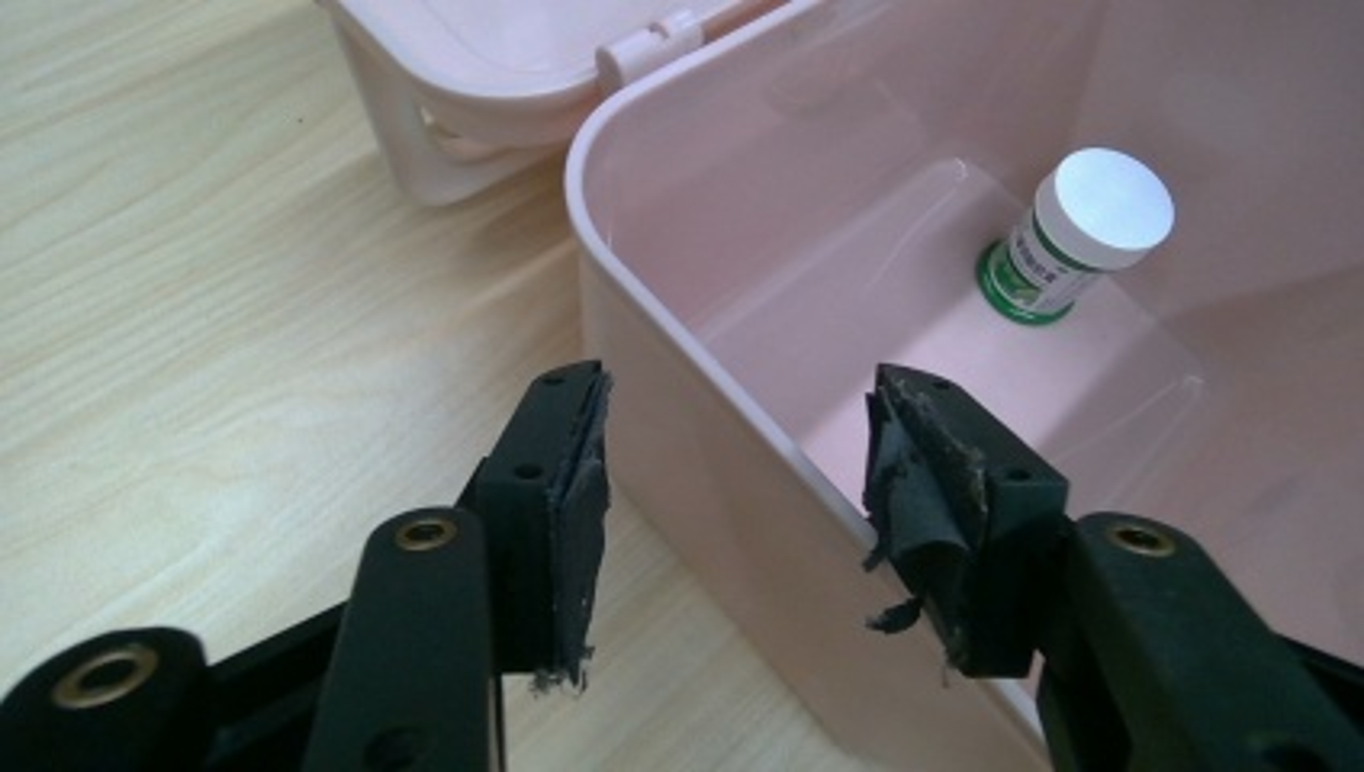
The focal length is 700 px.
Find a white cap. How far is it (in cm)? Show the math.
Location: (1105, 207)
Edges: (1059, 165), (1146, 252)
Apparent span = √((1146 − 1059)² + (252 − 165)²) = 123 px
Real span ≈ 3.8 cm
Depth = focal length × real span ÷ apparent span = 700 × 3.8 ÷ 123 = 21.6 cm
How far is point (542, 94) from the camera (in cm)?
13.1
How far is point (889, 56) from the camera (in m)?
0.19
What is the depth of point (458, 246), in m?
0.25
